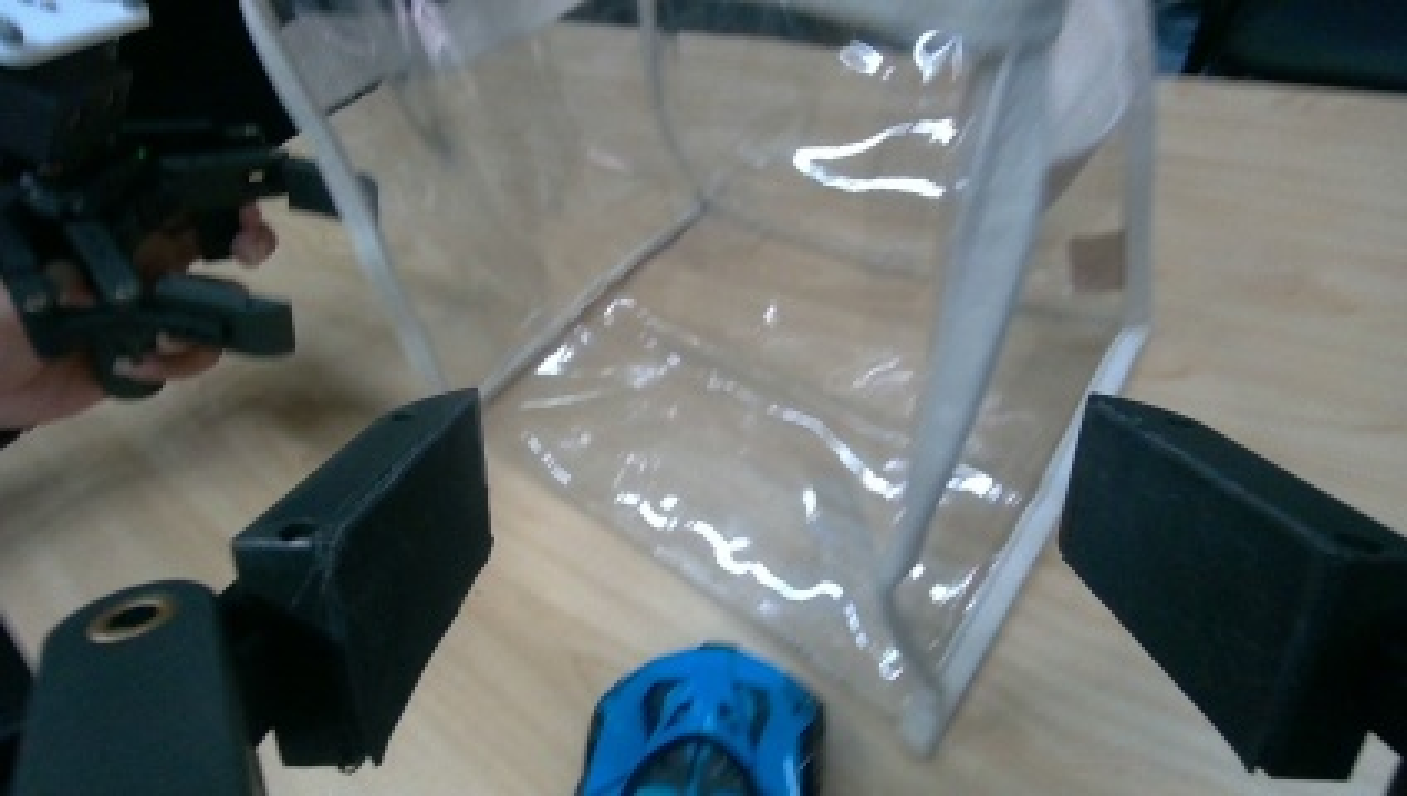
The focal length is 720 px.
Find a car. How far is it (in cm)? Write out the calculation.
Position in the image: (705, 737)
Opposite edges: (595, 719), (821, 719)
Size in pixels = 821 - 595 = 226 px
Actual size ≈ 6.6 cm
Distance = focal length × actual size / size in pixels = 720 × 6.6 / 226 = 21.0 cm
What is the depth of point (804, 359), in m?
0.334
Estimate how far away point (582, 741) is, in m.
0.233
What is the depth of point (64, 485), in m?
0.370
